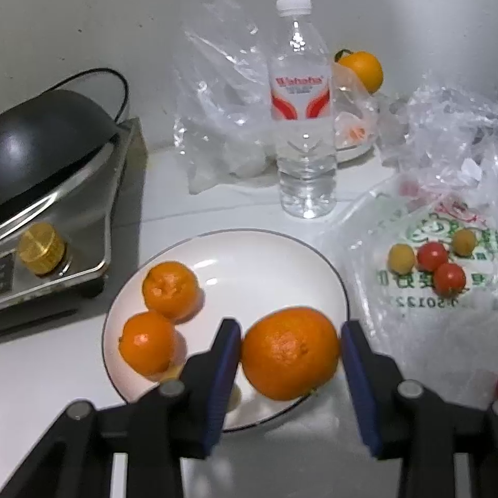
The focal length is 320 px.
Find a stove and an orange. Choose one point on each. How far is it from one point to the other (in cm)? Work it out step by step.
Stove: at (25, 287), depth ≈ 19.3 cm
Orange: at (291, 349), depth ≈ 10.9 cm
Gap across the image ≈ 21.4 cm
Depth gap = 19.3 - 10.9 = 8.4 cm
Total distance = √(gap across the image² + depth gap²) = √(21.4² + 8.4²) = 23.0 cm
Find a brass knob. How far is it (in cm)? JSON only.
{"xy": [43, 247], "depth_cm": 18.8}
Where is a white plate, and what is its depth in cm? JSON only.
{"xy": [251, 273], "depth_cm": 26.7}
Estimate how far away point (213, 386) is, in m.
0.081
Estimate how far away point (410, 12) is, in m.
0.540
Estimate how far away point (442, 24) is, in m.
0.572
